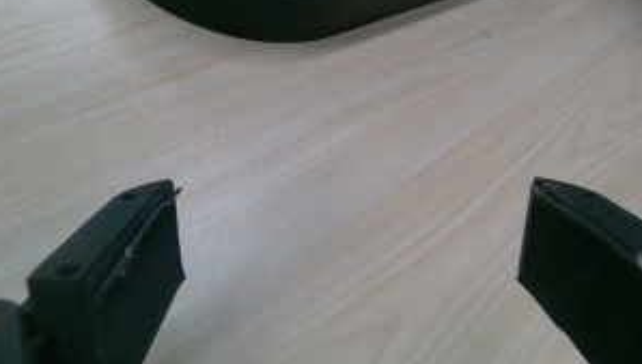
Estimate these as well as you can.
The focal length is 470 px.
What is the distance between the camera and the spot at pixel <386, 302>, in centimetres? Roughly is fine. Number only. 16
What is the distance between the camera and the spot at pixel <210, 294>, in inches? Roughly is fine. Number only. 6
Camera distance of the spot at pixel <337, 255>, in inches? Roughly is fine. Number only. 6
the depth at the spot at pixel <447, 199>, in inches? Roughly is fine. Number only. 8
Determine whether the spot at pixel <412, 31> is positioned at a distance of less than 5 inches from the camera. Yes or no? no
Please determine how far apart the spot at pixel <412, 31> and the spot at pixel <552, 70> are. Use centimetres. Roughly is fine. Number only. 9
